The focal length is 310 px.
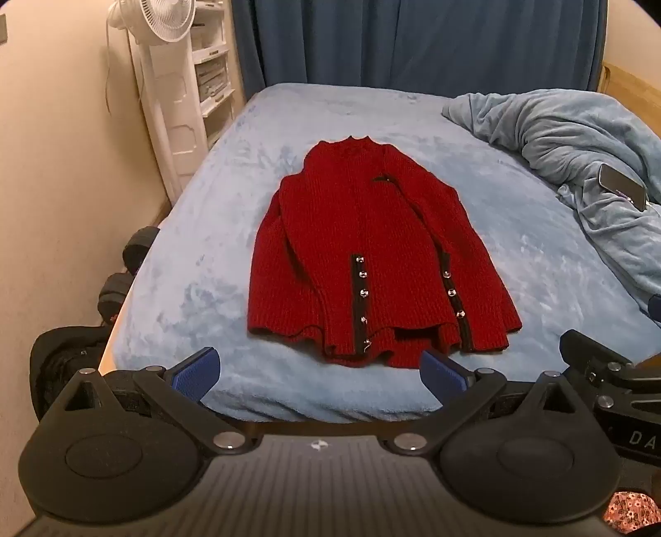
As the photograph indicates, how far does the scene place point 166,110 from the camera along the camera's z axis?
3.117 feet

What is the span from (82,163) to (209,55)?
0.688 metres

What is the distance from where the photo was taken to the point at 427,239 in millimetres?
497

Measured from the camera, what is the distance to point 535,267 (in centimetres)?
48.8

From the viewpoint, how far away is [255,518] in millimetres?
39

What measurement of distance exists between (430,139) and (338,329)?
0.772 metres

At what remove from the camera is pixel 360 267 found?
1.487 ft

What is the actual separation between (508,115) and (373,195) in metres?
0.653

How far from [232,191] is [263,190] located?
6.7cm

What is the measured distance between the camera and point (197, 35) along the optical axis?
937 mm

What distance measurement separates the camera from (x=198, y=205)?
59.5 cm

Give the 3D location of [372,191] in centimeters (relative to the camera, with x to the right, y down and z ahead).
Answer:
(9.4, -16.6, 58.4)

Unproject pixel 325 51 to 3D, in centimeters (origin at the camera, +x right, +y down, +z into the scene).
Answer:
(0.2, -106.8, 117.9)

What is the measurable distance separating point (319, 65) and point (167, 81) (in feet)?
2.413

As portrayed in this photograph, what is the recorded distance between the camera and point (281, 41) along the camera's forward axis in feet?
3.708

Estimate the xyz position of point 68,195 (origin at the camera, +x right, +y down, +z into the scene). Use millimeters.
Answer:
(-731, -232, 631)

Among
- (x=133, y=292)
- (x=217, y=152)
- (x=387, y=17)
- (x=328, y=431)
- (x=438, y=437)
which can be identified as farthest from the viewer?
(x=387, y=17)

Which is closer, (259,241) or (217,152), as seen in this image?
(259,241)

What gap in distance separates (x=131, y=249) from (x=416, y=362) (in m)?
0.965

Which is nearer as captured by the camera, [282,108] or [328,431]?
[328,431]

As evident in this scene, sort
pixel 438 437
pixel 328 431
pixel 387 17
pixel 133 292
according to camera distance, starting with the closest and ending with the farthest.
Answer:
pixel 438 437 → pixel 328 431 → pixel 133 292 → pixel 387 17

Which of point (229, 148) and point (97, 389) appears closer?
point (97, 389)

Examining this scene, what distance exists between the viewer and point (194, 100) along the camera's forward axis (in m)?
0.951
